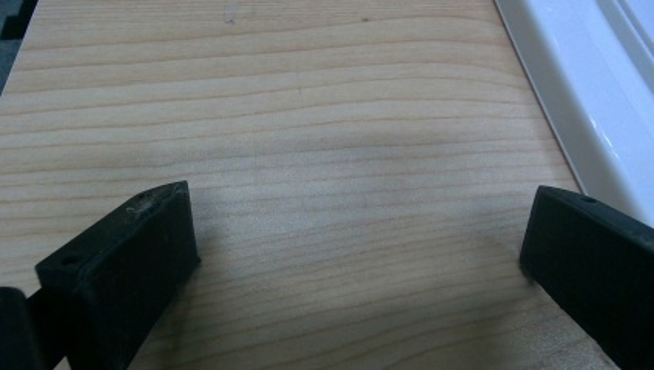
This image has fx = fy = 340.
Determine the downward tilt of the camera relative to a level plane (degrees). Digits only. 65
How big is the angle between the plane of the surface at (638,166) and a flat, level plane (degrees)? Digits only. 2
